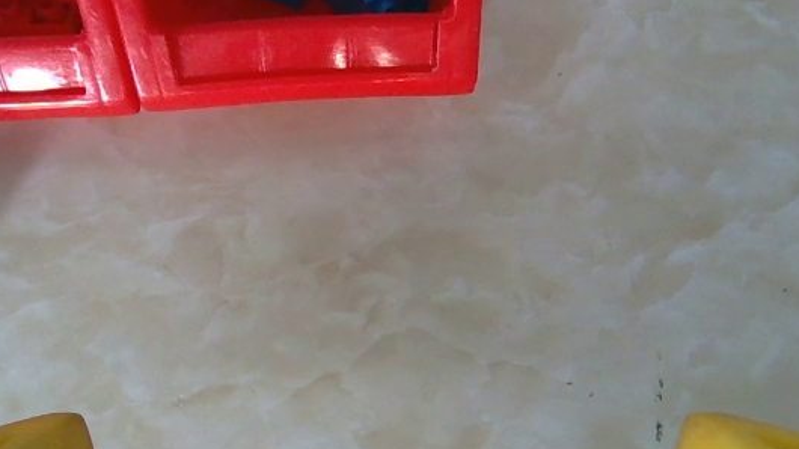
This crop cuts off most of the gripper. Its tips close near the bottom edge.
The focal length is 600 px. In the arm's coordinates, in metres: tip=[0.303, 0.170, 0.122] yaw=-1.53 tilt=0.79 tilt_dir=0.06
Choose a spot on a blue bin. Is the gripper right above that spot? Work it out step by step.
Blue bin: pixel (308, 56)
Where the gripper would land: (391, 436)
Error right in the picture ≈ -0.026 m
Error up in the picture ≈ 0.124 m
Picture right, in the arm's axes = (cos(yaw), sin(yaw)) = (cos(-1.53), sin(-1.53)) = (0.041, -0.999)
Picture up, in the arm's axes = (-sin(yaw), cos(yaw)) = (0.999, 0.041)
Move = error right × picture right + error up × picture up = -0.026 × (0.041, -0.999) + 0.124 × (0.999, 0.041) = (0.123, 0.031) m
Target = tip + move = (0.303, 0.170) + (0.123, 0.031) = (0.426, 0.201) m
Distance to move = √(0.123² + 0.031²) = 0.127 m
Lined up (within 0.02 m)? 0.127 ≥ 0.02, so no
